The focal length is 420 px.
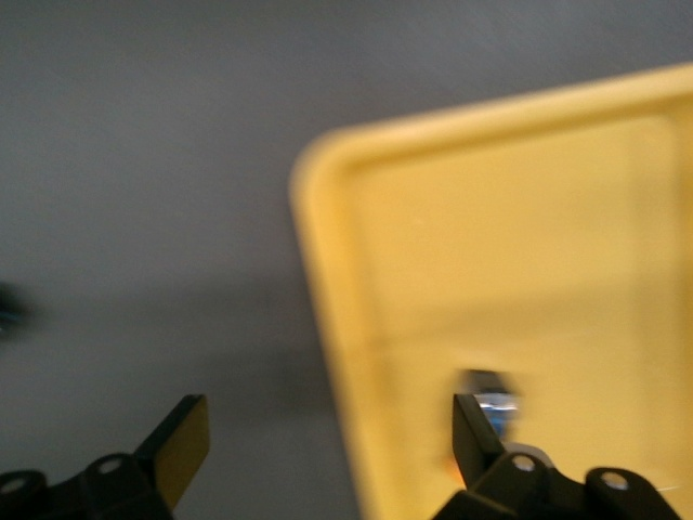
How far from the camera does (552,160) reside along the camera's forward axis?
270mm

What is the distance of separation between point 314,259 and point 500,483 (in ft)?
0.588

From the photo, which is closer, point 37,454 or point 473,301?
point 473,301

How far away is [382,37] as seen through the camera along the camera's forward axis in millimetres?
257

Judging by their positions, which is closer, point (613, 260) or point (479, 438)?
point (479, 438)

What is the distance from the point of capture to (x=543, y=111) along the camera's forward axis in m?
0.239

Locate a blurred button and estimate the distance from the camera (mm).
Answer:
(487, 395), 277 mm

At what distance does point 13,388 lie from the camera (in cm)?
32.0

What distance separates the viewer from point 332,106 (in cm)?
26.8

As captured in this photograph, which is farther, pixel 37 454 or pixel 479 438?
pixel 37 454

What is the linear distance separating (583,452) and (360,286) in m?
0.219

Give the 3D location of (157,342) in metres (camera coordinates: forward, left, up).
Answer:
(0.309, 0.142, -0.060)

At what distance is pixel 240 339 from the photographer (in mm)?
307

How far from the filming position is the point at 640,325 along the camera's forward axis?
296mm

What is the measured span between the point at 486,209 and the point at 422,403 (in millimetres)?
150

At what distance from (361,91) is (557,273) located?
0.180 m

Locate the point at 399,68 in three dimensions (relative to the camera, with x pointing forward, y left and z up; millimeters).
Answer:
(261, -31, 121)

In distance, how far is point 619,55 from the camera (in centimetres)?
25.7

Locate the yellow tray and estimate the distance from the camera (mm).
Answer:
(325,249), 256 mm
